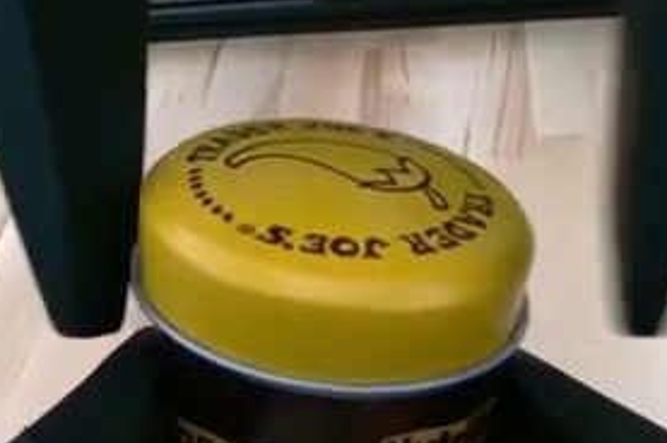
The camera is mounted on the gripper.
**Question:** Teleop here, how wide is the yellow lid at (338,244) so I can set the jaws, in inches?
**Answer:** Around 1.7 in across.

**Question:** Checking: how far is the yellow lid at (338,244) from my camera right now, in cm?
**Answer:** Roughly 8.0 cm from the viewpoint.

